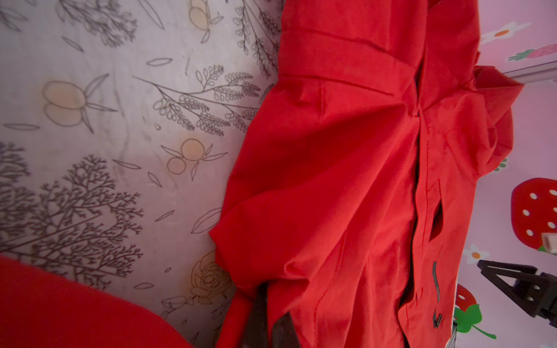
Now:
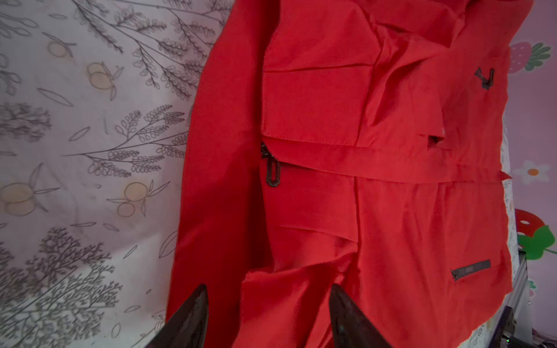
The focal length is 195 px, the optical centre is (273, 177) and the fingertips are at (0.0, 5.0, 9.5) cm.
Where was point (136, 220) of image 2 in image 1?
[183, 182]
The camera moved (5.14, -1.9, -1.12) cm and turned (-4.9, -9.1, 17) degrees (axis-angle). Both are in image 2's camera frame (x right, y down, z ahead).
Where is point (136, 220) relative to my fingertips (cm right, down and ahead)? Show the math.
Same point in image 1: (183, 182)
Lens distortion: small
Corrected for the turn = (183, 182) rotated by (4.9, 9.1, -17) degrees = (221, 186)
Parallax in x = 221 - 136 = 85 px
Pixels from centre = 221 - 273 = -52 px
Depth = (focal length * move right - pixels from centre * move ahead) / parallax = (195 * 5.14 - (-52) * (-1.12)) / 85 = (1002.3 - 58.24) / 85 = 944.06 / 85 = 11.1 cm
Right of the camera = (x - centre x) * depth / focal length = (136 - 273) * 11.1 / 195 = -7.8 cm
Down from the camera = (y - centre y) * depth / focal length = (220 - 177) * 11.1 / 195 = 2.4 cm
Offset = (right, down, depth) - fingertips = (-7.8, 2.4, 11.1) - (0.0, 5.0, 9.5) = (-7.8, -2.6, 1.6) cm
Between the fingers? no
